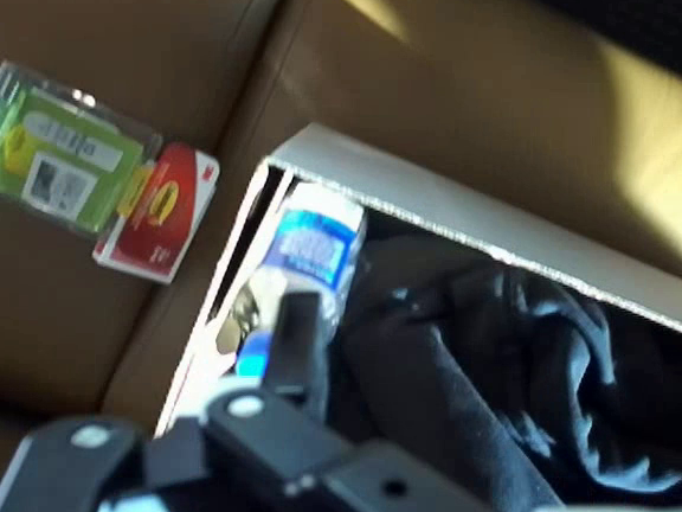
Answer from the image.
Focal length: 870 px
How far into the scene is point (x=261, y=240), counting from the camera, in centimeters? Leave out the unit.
48.3
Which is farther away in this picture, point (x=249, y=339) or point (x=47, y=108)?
point (x=47, y=108)
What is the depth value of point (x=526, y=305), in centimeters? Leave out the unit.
52.6
